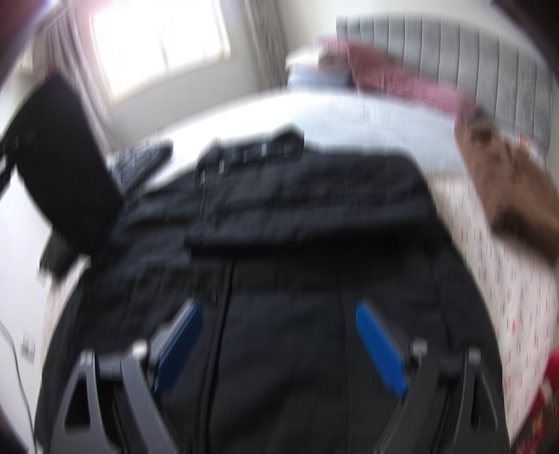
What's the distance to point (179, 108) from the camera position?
1.70 m
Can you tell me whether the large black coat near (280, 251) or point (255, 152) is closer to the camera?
The large black coat near (280, 251)
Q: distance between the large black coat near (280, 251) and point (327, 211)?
0.08 m
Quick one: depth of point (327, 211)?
0.26 m
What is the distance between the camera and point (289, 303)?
0.21 m
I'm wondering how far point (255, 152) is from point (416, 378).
0.43 m
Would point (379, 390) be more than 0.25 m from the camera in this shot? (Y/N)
N
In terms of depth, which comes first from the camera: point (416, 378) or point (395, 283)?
Point (416, 378)
